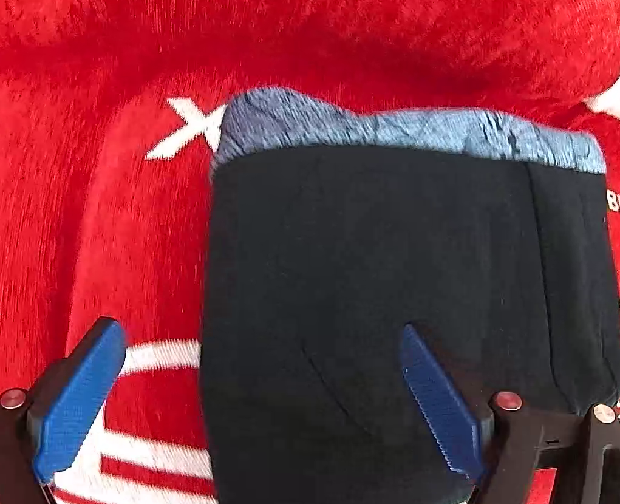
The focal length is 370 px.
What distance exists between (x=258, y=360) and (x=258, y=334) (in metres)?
0.010

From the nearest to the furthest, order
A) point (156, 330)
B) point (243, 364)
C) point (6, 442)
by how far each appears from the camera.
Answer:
1. point (6, 442)
2. point (243, 364)
3. point (156, 330)

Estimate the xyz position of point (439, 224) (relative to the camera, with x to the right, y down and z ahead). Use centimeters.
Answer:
(5.7, -1.1, 15.7)

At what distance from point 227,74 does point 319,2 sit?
0.084 m

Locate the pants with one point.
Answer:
(402, 308)

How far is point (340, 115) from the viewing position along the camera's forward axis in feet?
0.506

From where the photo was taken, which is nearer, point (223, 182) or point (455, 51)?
point (223, 182)

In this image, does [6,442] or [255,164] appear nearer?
[6,442]

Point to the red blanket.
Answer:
[16, 15]

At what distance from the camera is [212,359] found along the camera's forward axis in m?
0.138

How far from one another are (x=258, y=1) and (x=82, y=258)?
0.189 metres

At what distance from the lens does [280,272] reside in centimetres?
14.3

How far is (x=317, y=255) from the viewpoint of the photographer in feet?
0.473

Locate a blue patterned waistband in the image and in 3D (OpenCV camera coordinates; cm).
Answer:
(408, 127), at (4.7, -5.5, 16.0)

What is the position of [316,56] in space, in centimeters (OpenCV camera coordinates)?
(0.7, -12.5, 21.6)

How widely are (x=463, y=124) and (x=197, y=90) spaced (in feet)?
0.565

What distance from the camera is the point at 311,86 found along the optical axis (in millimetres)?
240

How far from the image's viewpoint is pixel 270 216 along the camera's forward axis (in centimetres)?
14.5

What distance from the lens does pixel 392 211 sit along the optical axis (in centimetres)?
15.1

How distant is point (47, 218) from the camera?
194 mm
